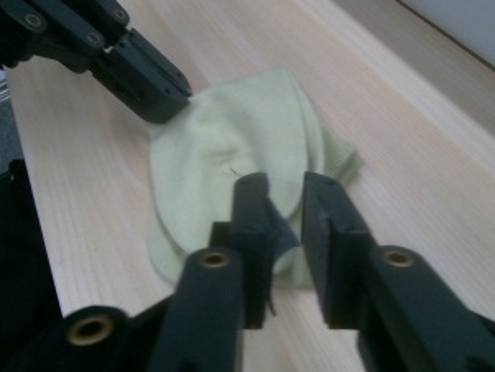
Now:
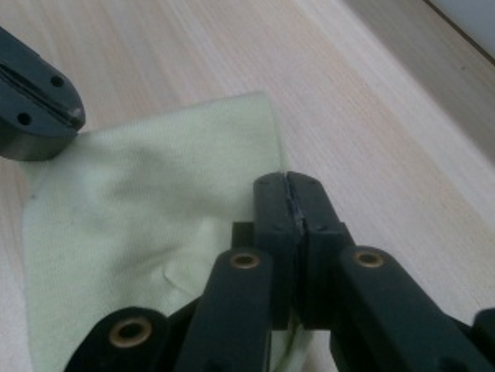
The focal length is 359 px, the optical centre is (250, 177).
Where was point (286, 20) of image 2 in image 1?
[297, 20]
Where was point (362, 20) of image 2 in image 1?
[352, 16]
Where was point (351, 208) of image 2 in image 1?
[351, 131]
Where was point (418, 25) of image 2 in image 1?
[393, 16]
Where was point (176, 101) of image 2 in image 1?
[222, 75]
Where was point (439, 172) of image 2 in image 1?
[412, 105]
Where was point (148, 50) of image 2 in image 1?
[199, 45]
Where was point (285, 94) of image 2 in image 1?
[299, 66]
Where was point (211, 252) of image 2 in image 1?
[256, 158]
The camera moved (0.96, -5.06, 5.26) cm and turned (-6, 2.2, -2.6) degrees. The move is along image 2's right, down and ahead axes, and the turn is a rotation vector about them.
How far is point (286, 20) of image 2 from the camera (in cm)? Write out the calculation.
In image 1: (297, 20)
Lens distortion: small
With the camera's turn undone = (297, 20) rotated by (6, -2.2, 2.6) degrees = (293, -24)
Disparity in y = -24 - 20 = -44 px
Pixels from centre = -24 - 177 = -201 px
Depth = (focal length * move down - pixels from centre * move ahead) / disparity = (359 * (-5.06) - (-201) * 5.26) / (-44) = (-1816.54 - (-1057.26)) / (-44) = -759.28 / (-44) = 17.3 cm
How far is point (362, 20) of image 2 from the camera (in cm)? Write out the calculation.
In image 1: (352, 16)
Lens distortion: small
With the camera's turn undone = (352, 16) rotated by (6, -2.2, 2.6) degrees = (351, -25)
Disparity in y = -25 - 20 = -45 px
Pixels from centre = -25 - 177 = -202 px
Depth = (focal length * move down - pixels from centre * move ahead) / disparity = (359 * (-5.06) - (-202) * 5.26) / (-45) = (-1816.54 - (-1062.52)) / (-45) = -754.02 / (-45) = 16.8 cm
